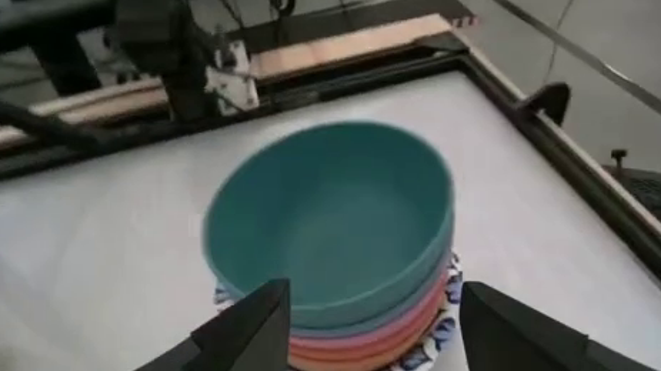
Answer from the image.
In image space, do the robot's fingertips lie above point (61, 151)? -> No.
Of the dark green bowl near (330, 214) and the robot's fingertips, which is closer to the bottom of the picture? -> The robot's fingertips are closer to the bottom edge than the dark green bowl near (330, 214).
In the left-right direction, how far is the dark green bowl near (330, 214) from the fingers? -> Approximately 1.0 centimetres left.
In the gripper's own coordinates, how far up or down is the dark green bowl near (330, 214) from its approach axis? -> It's 6.0 centimetres down.
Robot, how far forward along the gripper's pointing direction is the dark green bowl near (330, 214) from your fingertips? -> Looks like 22.9 centimetres.
